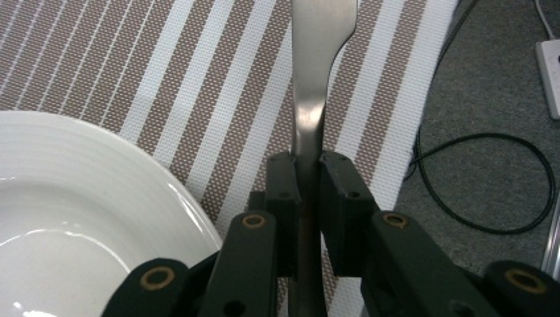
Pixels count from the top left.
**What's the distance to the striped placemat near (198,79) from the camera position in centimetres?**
15.8 centimetres

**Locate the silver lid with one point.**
no silver lid in view

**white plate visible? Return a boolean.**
true

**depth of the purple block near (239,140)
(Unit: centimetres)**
not in frame

